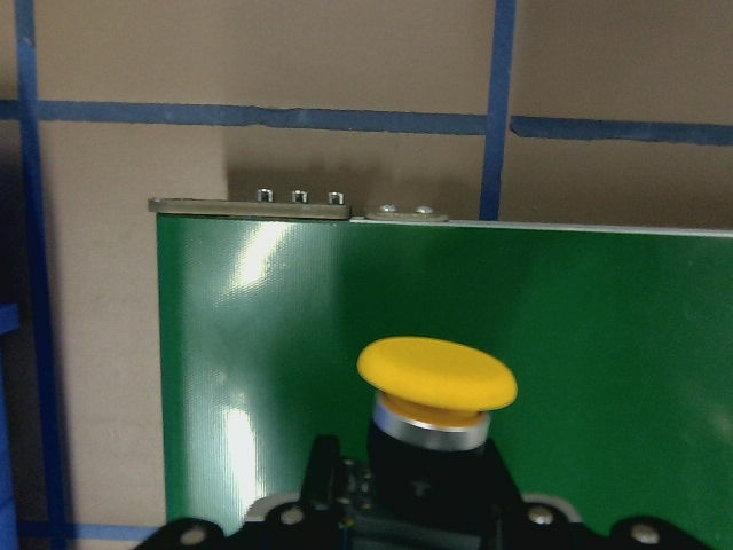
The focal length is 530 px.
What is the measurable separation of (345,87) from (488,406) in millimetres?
189

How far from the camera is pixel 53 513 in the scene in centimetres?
31.2

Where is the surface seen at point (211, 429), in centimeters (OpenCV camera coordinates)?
(-6.7, 6.4, 22.6)

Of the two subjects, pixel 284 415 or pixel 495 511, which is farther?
pixel 284 415

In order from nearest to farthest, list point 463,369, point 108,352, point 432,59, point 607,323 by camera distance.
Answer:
point 463,369
point 607,323
point 432,59
point 108,352

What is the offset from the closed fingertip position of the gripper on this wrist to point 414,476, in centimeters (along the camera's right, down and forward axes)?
(-0.1, -0.8, -2.9)

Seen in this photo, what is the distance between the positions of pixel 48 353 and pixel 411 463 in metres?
0.248

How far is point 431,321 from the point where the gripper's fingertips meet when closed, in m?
0.070

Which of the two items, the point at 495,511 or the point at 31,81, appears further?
the point at 31,81

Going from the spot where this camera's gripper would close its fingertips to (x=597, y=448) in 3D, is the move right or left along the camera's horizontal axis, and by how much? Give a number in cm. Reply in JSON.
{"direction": "right", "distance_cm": 8.4}

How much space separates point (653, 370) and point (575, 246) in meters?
0.063

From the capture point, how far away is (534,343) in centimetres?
21.8

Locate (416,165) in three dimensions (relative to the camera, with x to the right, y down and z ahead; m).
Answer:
(0.024, -0.057, 0.273)

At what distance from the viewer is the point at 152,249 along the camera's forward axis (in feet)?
0.930

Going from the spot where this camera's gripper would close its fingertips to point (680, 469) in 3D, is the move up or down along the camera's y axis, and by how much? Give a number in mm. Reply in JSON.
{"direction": "down", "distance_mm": 25}

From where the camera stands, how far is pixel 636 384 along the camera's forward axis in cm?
22.1

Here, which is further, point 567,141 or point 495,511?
point 567,141

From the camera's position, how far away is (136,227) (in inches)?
11.08

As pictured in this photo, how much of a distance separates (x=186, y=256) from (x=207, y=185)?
2.96 inches

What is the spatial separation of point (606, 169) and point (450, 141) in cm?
8.1

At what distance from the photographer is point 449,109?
268mm

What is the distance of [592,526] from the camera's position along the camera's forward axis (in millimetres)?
231

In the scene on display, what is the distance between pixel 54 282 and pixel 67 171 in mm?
61

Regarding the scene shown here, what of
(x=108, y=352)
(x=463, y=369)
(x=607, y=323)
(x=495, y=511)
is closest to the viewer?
(x=495, y=511)

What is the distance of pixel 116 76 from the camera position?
26.8cm

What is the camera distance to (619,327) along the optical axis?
0.217 meters

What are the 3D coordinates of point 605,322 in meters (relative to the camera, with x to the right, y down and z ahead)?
(0.096, 0.018, 0.217)
